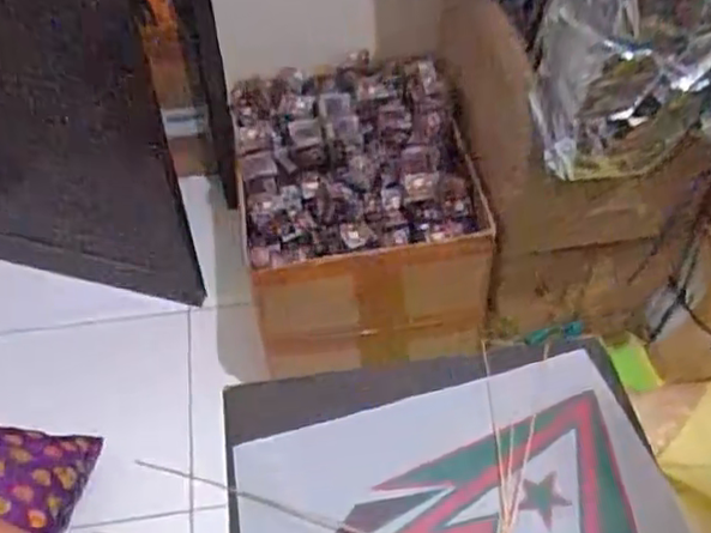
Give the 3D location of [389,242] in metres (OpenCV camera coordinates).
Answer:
(0.059, -0.041, 1.359)

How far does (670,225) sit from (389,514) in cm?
89.7

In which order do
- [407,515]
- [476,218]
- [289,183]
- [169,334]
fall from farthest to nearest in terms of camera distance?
[169,334] > [289,183] > [476,218] > [407,515]

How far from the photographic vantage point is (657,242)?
1.388m

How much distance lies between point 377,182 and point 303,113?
20.3 centimetres

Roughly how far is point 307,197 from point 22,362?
0.890 m

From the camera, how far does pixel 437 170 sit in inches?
54.93

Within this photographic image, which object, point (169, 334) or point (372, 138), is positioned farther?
point (169, 334)

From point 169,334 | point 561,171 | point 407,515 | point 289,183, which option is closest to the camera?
point 407,515

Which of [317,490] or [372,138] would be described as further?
[372,138]

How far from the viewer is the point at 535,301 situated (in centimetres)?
153.2

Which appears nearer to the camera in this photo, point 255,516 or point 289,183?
point 255,516

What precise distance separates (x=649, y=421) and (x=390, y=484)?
1025 mm

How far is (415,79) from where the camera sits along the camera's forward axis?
1526mm

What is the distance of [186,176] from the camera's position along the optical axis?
2.242 metres

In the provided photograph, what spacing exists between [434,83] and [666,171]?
0.492 metres

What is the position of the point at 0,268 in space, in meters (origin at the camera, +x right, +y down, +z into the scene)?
(-0.874, 0.007, 1.899)

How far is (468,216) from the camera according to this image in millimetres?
1353

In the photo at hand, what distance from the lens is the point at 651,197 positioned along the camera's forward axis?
1282 mm

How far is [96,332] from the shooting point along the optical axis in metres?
1.825

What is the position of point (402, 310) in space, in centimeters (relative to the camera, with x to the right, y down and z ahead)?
(8.6, 8.3, 142.4)

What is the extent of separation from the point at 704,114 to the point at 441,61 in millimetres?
572

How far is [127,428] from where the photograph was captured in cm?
187.5
